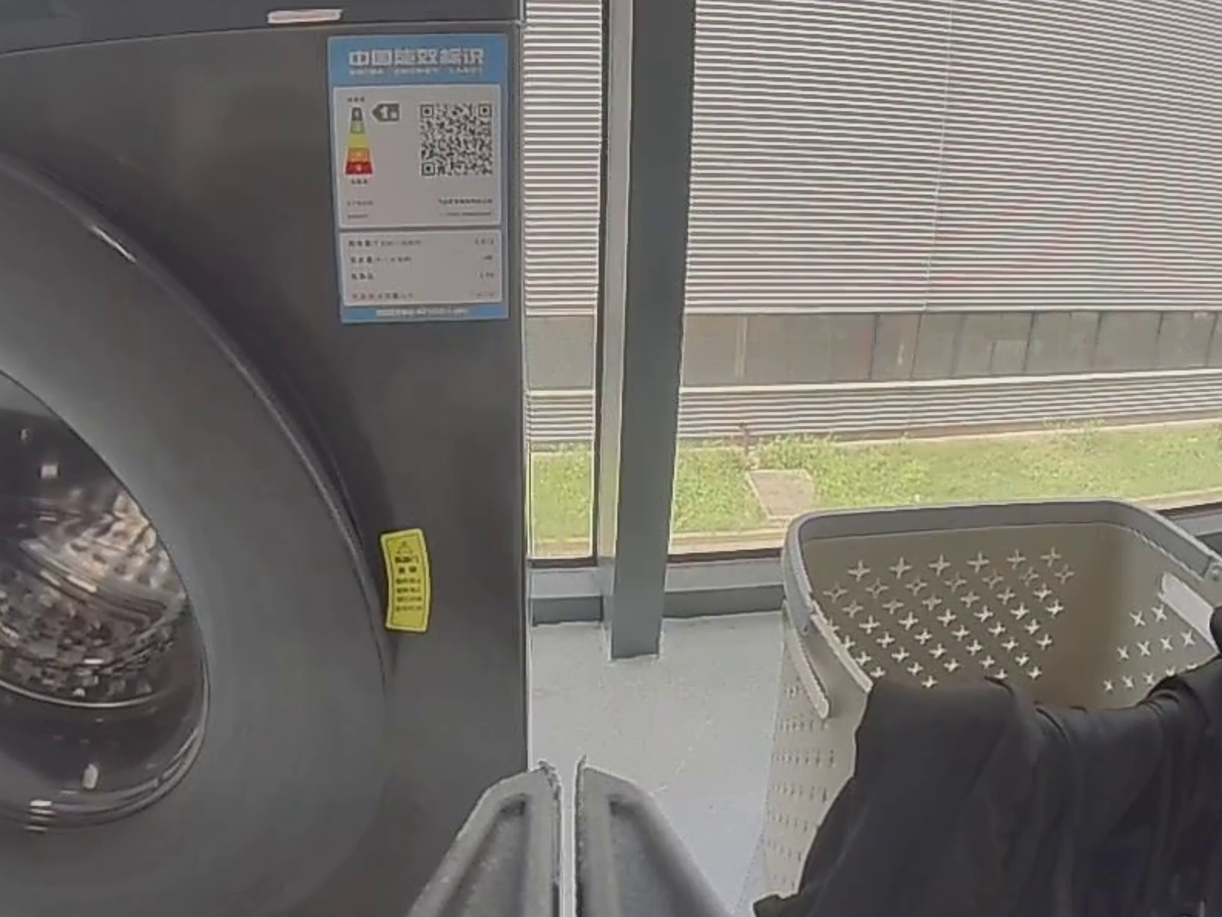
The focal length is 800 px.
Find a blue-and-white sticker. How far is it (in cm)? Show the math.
Location: (420, 104)
Edge pixels: (418, 33), (418, 320)
Apparent size = 320 - 33 = 287 px
Real size ≈ 10.7 cm
Distance = focal length × real size / apparent size = 800 × 10.7 / 287 = 29.8 cm
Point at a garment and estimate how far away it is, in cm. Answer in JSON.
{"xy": [997, 852], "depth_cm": 39.0}
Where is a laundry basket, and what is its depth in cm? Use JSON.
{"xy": [1079, 605], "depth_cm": 66.5}
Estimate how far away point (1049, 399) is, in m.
1.096
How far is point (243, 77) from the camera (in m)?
0.274
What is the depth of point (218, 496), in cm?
29.0
